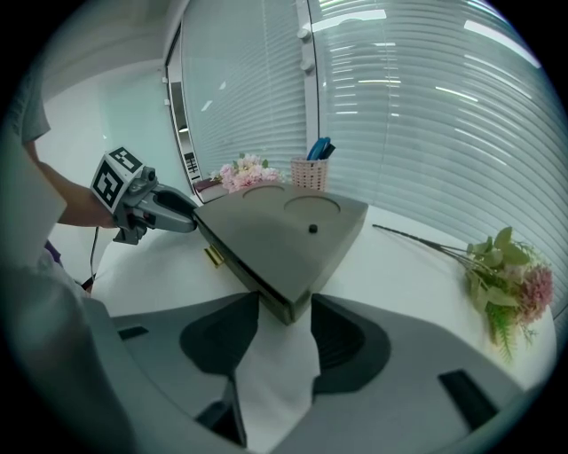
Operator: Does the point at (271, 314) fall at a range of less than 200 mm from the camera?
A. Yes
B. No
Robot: A
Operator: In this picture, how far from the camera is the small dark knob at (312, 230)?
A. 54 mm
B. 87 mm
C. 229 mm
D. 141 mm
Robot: D
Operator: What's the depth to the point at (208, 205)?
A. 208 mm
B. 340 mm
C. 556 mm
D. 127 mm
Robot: A
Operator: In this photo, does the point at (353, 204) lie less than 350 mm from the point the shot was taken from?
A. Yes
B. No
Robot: A
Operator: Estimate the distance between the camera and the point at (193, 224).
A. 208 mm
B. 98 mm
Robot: A
